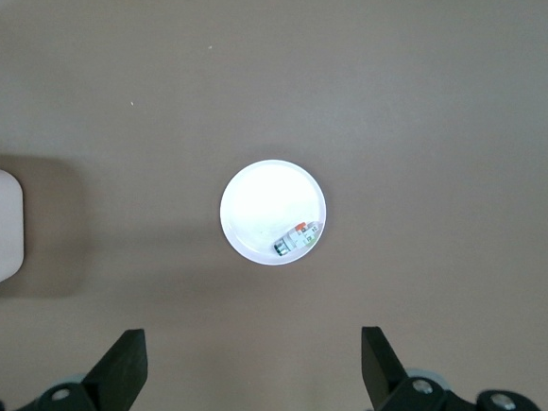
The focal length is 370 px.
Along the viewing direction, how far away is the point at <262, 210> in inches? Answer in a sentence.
The distance between the lens and the point at <262, 210> is 25.5 inches.
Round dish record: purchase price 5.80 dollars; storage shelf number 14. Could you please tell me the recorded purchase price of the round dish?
The recorded purchase price of the round dish is 5.80 dollars.
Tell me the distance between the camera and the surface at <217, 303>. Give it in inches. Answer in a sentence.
In this image, the depth of the surface at <217, 303> is roughly 26.5 inches.
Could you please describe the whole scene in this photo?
A plain greyish-brown surface is seen from above, with a round white plate near the middle holding a small, mostly white toy-like object with orange and green details. Part of a white object with rounded corners shows at the left edge. Two dark gripper fingers reach in from the bottom of the picture.
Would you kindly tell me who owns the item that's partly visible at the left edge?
Sorry, the photo can't tell me that.
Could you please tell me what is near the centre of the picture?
It is a round white plate with a small, colourfully marked white object on it.
